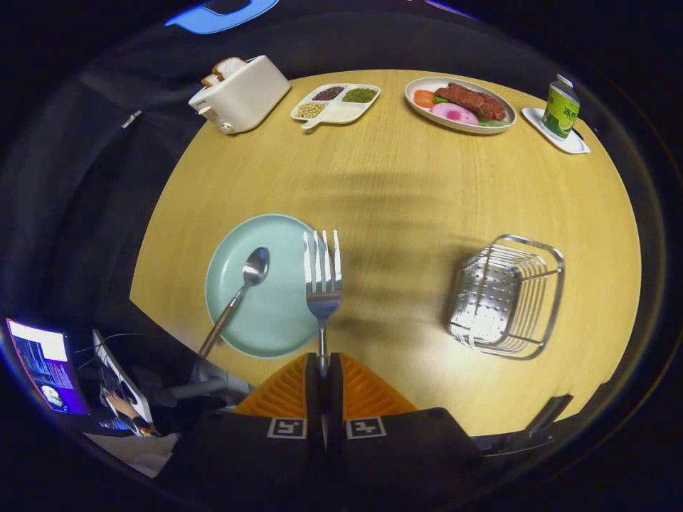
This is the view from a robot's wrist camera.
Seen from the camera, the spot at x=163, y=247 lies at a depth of 41 cm.
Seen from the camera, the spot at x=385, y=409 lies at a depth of 7 cm.
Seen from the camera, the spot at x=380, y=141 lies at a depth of 32 cm.
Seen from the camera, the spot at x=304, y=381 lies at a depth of 10 cm.
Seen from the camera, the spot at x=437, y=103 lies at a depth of 30 cm.
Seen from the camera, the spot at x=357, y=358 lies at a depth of 25 cm.
